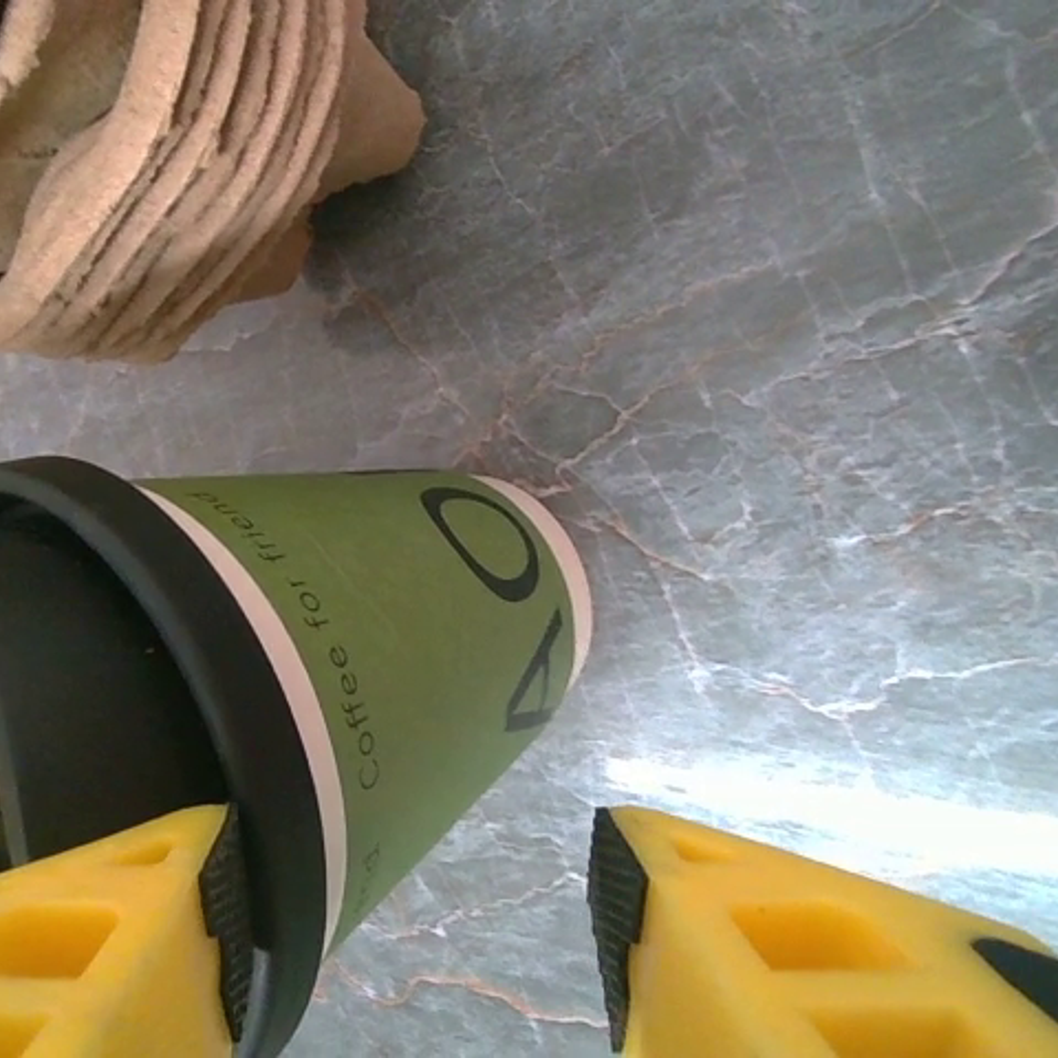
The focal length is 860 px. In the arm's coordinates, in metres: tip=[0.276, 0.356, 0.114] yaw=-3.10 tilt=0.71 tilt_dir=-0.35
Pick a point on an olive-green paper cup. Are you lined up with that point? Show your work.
Olive-green paper cup: at (415, 640)
Going straight down, the gripper lands at: (734, 626)
Error right in the picture ≈ -0.019 m
Error up in the picture ≈ 0.013 m
Picture right, in the arm's axes = (cos(yaw), sin(yaw)) = (cos(-3.10), sin(-3.10)) = (-0.999, -0.042)
Picture up, in the arm's axes = (-sin(yaw), cos(yaw)) = (0.042, -0.999)
Move = error right × picture right + error up × picture up = -0.019 × (-0.999, -0.042) + 0.013 × (0.042, -0.999) = (0.020, -0.012) m
Goal = tip + move = (0.276, 0.356) + (0.020, -0.012) = (0.296, 0.344) m
Distance to move = √(0.020² + (-0.012)²) = 0.023 m
Lined up (within 0.02 m)? 0.023 ≥ 0.02, so no
